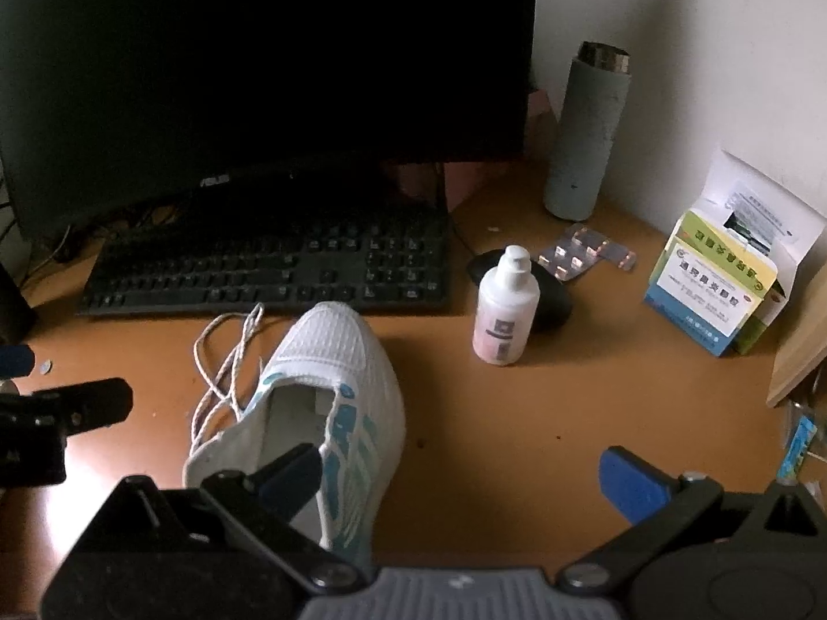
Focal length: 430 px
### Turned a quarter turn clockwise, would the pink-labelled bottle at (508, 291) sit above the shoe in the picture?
no

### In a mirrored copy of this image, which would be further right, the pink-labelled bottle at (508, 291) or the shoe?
the shoe

